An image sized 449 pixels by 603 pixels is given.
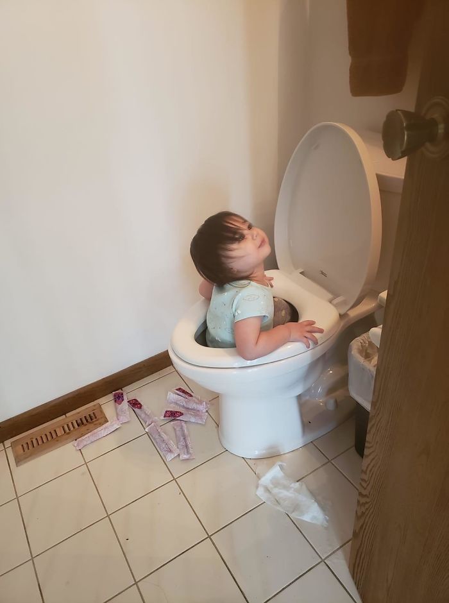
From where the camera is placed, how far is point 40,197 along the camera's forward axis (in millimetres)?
1180

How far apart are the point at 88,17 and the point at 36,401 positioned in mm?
1117

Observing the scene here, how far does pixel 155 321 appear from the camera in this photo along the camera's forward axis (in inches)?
61.3

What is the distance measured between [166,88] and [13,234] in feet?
1.86

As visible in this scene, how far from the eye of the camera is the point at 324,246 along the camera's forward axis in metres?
1.17

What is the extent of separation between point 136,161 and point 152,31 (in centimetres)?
32

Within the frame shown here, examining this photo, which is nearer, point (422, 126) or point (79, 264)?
point (422, 126)

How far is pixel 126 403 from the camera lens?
1.53 meters

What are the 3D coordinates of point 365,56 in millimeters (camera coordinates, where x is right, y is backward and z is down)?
(313, -995, -543)

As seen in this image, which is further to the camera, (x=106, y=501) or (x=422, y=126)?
(x=106, y=501)

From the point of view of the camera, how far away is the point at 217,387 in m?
1.09

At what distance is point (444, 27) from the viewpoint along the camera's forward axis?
446mm

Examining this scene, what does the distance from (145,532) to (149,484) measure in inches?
5.3

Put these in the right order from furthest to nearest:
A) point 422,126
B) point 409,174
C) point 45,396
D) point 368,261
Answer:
point 45,396 > point 368,261 > point 409,174 > point 422,126

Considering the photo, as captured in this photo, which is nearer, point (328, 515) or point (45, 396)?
point (328, 515)

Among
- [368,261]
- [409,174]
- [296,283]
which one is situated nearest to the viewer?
[409,174]

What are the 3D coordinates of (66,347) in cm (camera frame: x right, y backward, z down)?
(-50, -143, 15)

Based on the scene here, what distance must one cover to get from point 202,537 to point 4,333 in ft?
2.59

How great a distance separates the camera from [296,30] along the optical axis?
1.29 metres

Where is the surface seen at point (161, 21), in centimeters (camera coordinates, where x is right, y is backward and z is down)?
(-16, -113, -71)

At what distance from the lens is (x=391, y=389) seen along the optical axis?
2.23 ft

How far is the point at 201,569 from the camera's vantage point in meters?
1.08

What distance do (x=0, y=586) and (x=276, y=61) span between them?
5.21ft
